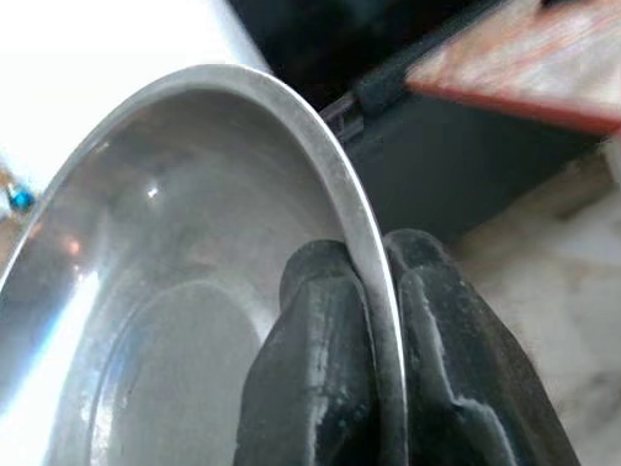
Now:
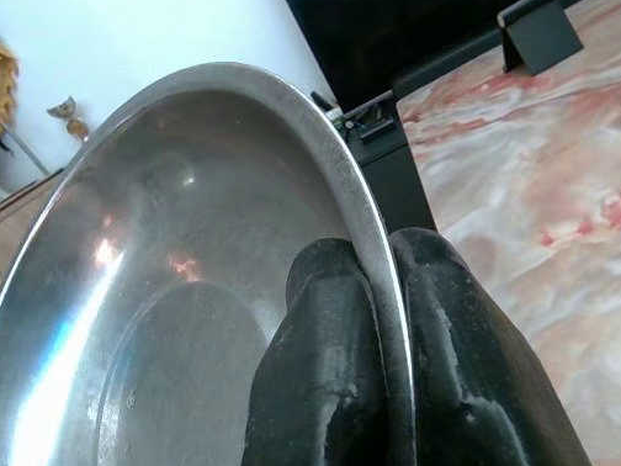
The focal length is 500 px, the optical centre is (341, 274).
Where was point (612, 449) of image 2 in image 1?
out of view
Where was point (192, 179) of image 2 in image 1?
moved
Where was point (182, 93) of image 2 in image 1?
moved
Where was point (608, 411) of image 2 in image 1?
out of view
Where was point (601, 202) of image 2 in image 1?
out of view
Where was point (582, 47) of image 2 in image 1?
out of view
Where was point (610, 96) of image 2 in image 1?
out of view
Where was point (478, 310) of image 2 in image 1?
on the gripper
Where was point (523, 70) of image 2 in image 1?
out of view
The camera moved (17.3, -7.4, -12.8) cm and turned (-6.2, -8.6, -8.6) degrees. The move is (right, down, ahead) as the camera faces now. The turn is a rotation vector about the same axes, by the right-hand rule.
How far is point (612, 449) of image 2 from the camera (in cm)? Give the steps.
Same point in image 1: out of view, so can't triangulate
Depth ≈ 18.4 cm
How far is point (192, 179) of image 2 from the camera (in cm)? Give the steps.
Same point in image 1: it moved, so can't triangulate
Depth ≈ 16.2 cm
